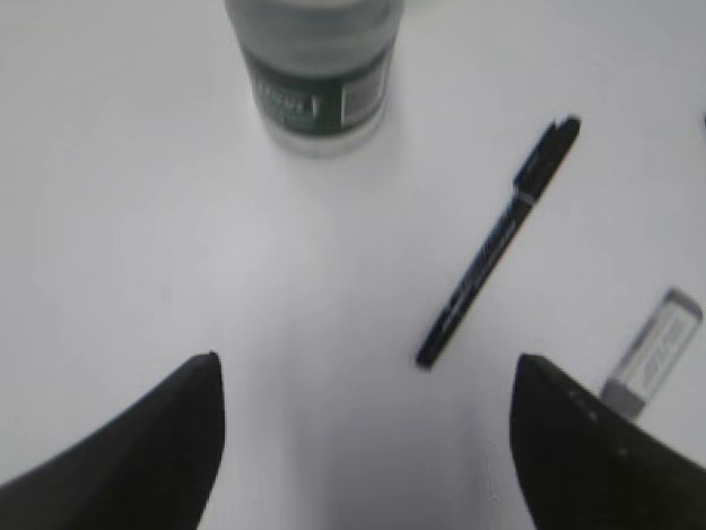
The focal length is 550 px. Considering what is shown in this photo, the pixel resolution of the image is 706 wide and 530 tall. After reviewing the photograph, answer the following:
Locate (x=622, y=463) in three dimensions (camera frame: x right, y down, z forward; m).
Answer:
(0.037, 0.027, 0.078)

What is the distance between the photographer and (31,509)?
0.066 metres

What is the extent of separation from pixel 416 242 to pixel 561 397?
0.505ft

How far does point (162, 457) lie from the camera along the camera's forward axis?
0.089 metres

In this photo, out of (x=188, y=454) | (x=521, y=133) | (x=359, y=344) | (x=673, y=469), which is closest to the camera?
(x=673, y=469)

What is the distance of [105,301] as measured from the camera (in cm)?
23.7

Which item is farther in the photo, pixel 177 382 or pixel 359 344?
pixel 359 344

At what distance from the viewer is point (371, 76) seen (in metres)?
0.192

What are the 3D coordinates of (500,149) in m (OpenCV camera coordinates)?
(0.069, -0.054, 0.257)

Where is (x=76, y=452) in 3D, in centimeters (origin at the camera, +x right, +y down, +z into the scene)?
(-4.0, 2.7, 8.2)

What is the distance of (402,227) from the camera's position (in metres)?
0.248

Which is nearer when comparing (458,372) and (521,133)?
(458,372)

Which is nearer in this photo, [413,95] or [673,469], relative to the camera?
[673,469]

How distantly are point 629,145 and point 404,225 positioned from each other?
11.4cm

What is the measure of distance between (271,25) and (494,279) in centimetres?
14.4

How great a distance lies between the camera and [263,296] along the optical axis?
240mm

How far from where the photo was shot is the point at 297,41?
0.538 ft

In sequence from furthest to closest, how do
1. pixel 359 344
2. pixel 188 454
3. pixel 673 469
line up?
pixel 359 344 → pixel 188 454 → pixel 673 469

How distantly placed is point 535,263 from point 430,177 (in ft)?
0.199

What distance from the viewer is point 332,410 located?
0.768ft

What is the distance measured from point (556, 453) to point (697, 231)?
0.672 feet

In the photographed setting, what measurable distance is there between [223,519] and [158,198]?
0.136 m

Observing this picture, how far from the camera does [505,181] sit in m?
0.255
